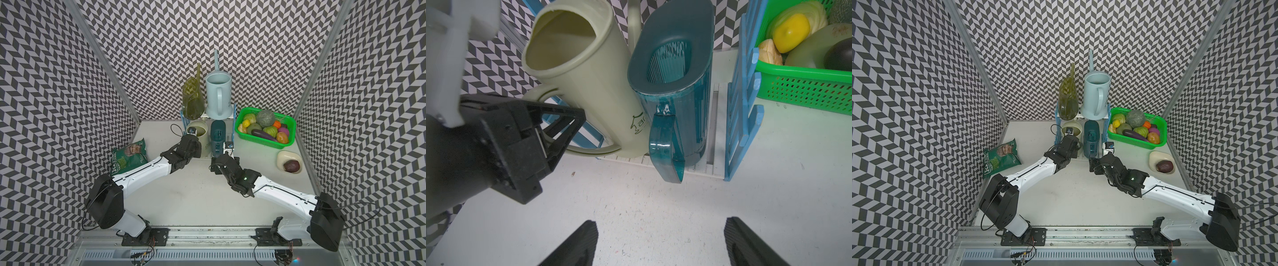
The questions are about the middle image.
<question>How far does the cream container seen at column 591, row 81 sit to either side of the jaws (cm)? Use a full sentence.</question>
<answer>The arm's lateral step to align the jaws with the cream container seen at column 591, row 81 is 6.5 centimetres to the left.</answer>
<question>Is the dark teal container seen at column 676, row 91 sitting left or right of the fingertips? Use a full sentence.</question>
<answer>The side of the gripper that the dark teal container seen at column 676, row 91 is on is the right.</answer>
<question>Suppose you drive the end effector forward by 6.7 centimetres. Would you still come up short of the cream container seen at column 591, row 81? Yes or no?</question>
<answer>Yes.</answer>
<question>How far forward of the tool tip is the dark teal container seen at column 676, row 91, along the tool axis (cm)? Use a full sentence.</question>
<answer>To be level with the dark teal container seen at column 676, row 91, the gripper must still advance 7.5 centimetres.</answer>
